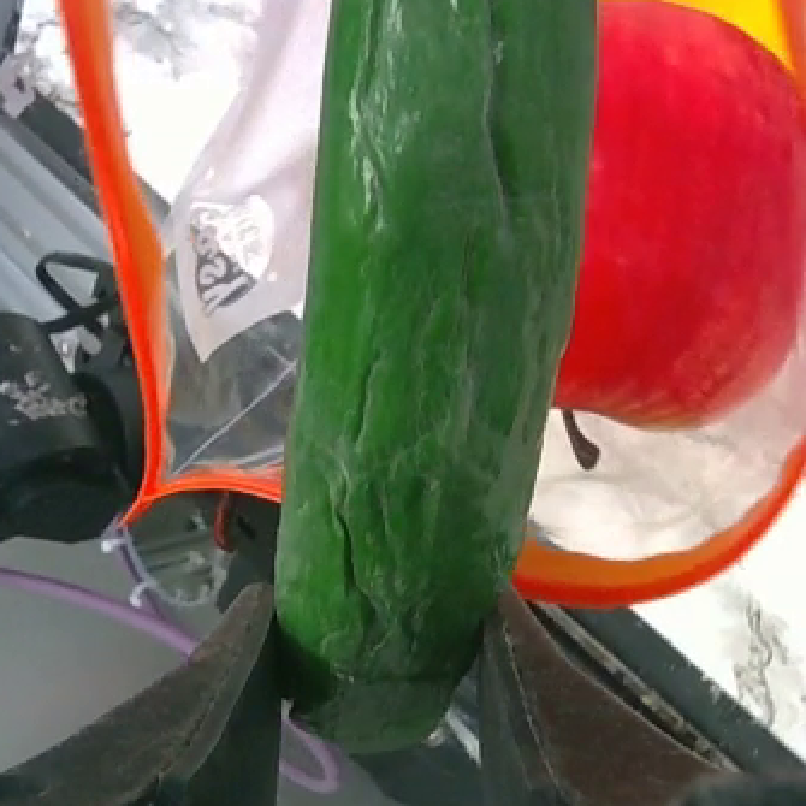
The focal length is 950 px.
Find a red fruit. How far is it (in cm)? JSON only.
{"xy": [701, 196], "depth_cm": 14.1}
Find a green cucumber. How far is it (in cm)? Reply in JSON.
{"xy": [460, 63], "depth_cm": 9.0}
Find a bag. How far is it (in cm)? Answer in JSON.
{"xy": [658, 484], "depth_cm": 32.5}
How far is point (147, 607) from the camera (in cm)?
51.5
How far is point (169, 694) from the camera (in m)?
0.098
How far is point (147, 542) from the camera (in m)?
0.513
